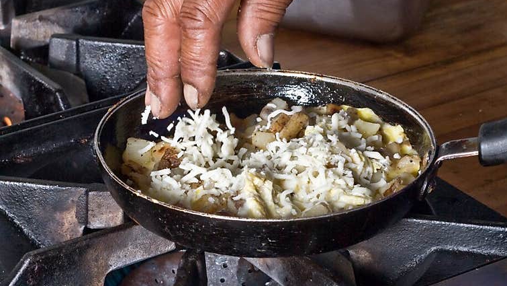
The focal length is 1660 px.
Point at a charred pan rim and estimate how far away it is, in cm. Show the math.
Pixel: (262, 78)
Edge pixels: (100, 162), (433, 134)
Span in pixels = √((433 - 100)² + (162 - 134)²) = 334 px
Actual span ≈ 19.2 cm
Distance = focal length · actual span / span in pixels = 1660 · 19.2 / 334 = 95.4 cm
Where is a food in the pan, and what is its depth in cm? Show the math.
Pixel: (274, 160)
Edge pixels: (122, 166), (419, 157)
Span in pixels = √((419 - 122)² + (166 - 157)²) = 297 px
Actual span ≈ 16.2 cm
Distance = focal length · actual span / span in pixels = 1660 · 16.2 / 297 = 90.5 cm
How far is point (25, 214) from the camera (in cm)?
92.3
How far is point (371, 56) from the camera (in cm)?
121.6
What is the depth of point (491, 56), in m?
1.217
